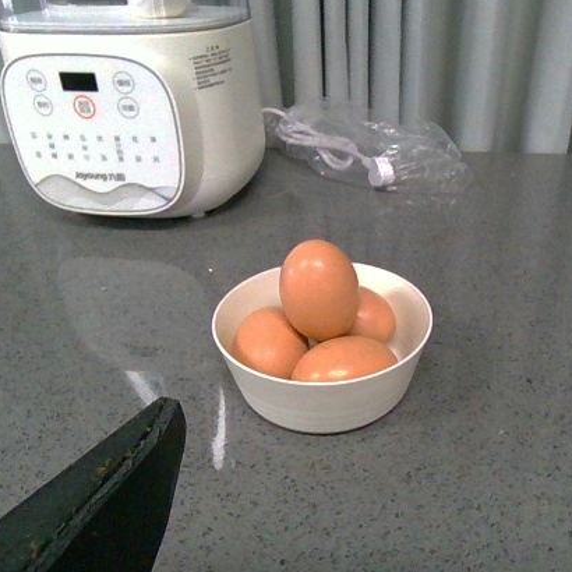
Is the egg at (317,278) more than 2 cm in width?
Yes.
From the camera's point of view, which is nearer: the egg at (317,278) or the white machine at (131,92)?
The egg.
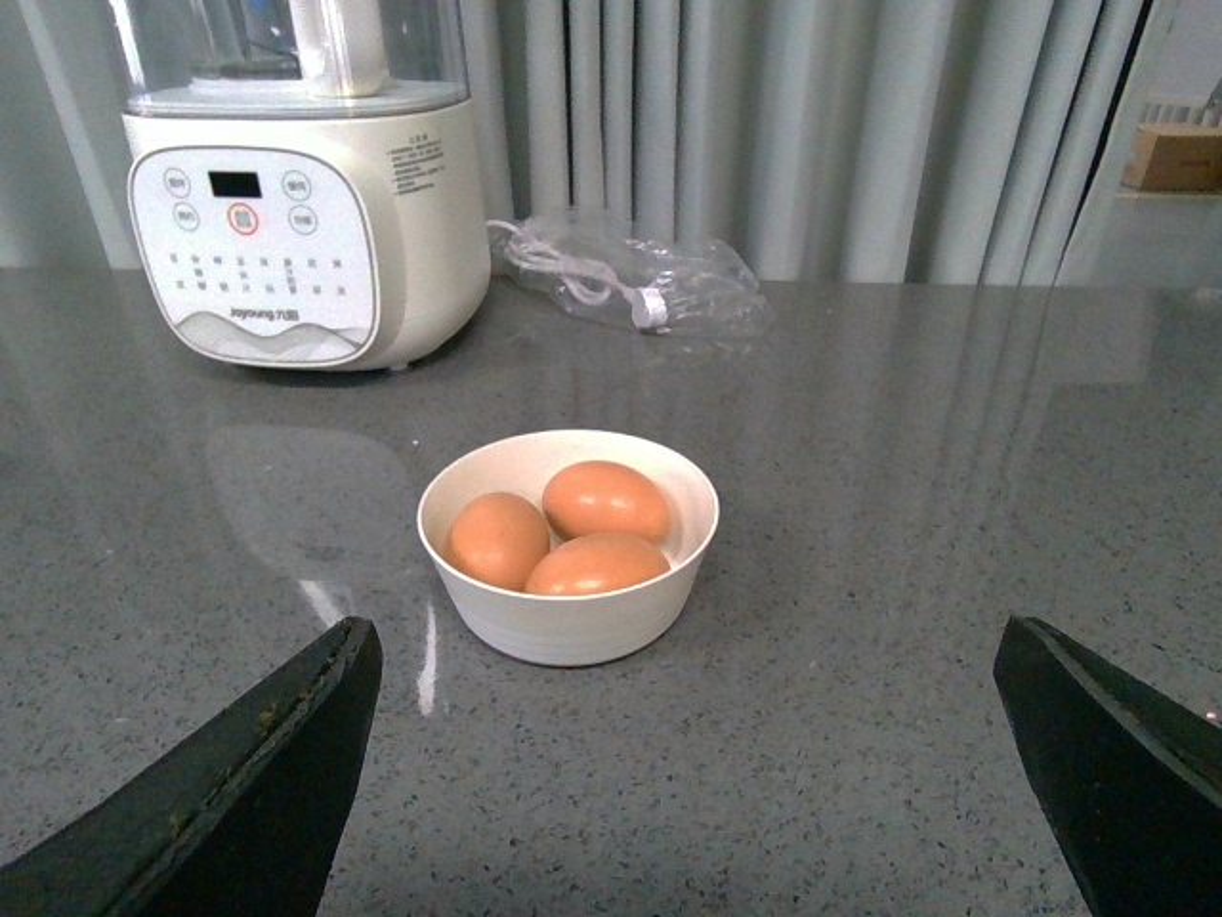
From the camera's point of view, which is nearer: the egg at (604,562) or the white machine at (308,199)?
The egg.
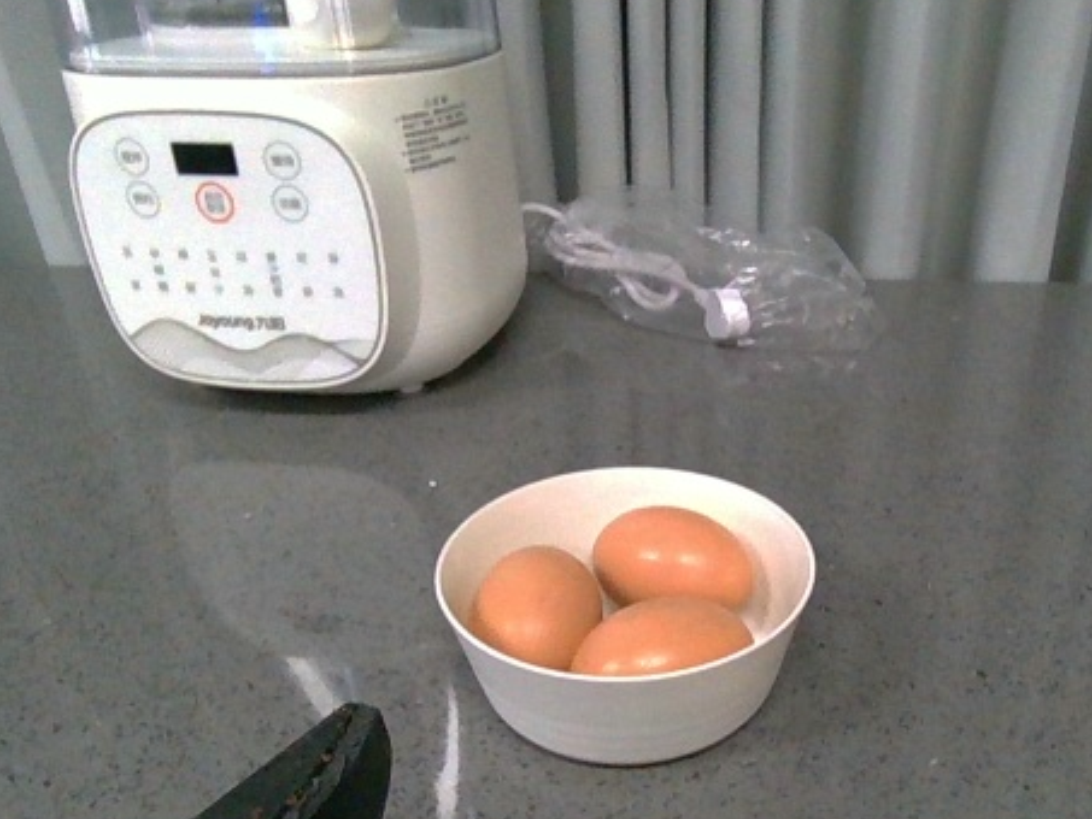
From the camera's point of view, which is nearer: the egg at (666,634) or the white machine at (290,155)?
The egg.
